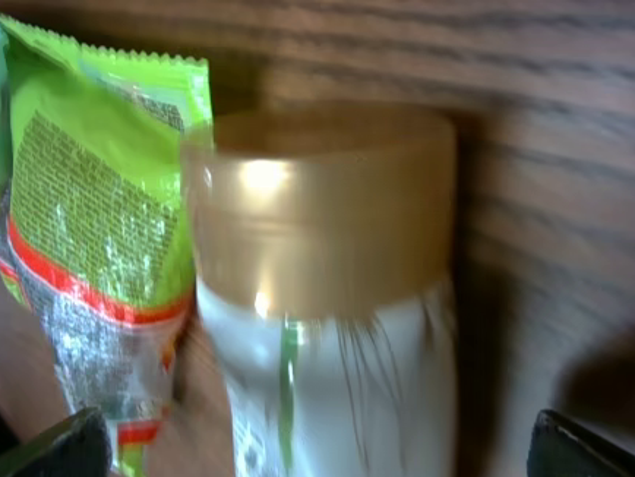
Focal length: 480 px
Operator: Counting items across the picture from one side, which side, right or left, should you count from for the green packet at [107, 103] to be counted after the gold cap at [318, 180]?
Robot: right
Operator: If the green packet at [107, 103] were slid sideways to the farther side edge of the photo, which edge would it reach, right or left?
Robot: right
